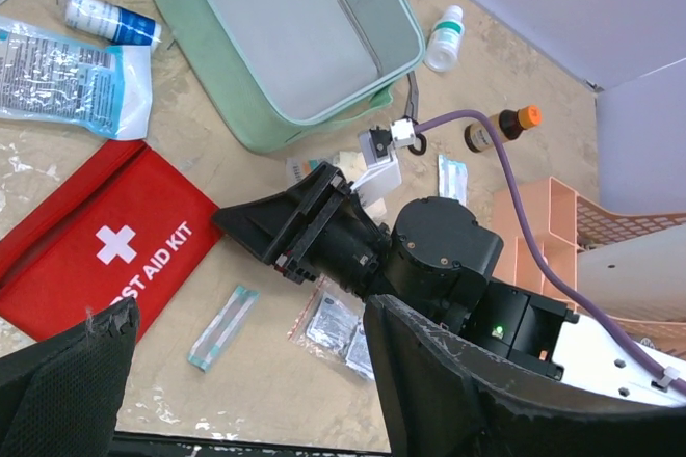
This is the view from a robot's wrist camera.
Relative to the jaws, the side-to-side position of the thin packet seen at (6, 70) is 8.7 inches left.
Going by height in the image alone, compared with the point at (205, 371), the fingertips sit higher.
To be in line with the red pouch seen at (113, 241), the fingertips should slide 5.4 inches left.
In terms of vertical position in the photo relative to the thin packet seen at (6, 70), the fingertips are further down.
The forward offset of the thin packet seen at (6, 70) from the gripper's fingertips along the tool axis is 10.3 inches.
